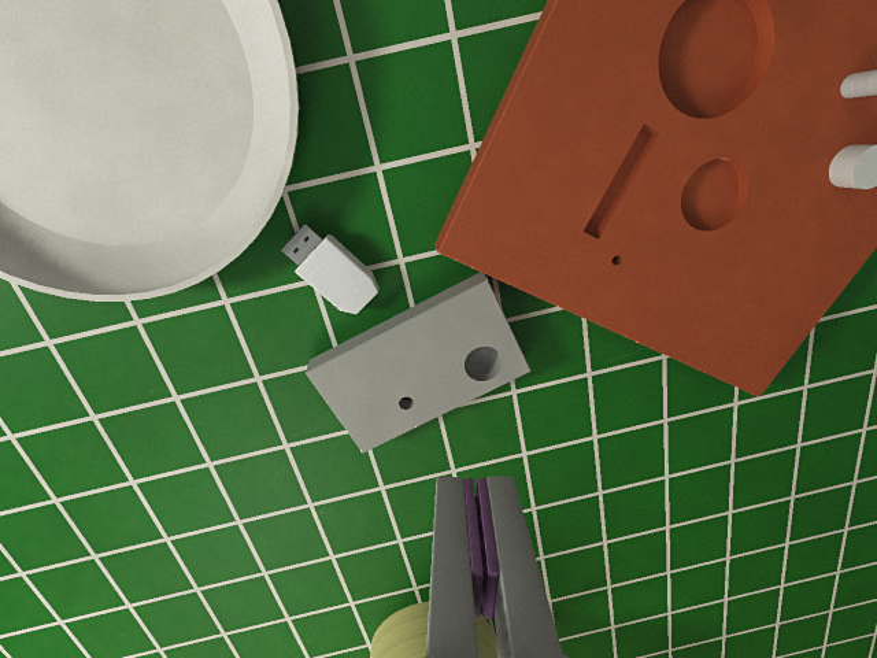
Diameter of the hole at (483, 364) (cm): 1.7 centimetres
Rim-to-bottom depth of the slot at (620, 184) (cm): 0.5 centimetres
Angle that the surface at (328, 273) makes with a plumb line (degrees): 90 deg
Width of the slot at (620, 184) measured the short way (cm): 0.7 centimetres
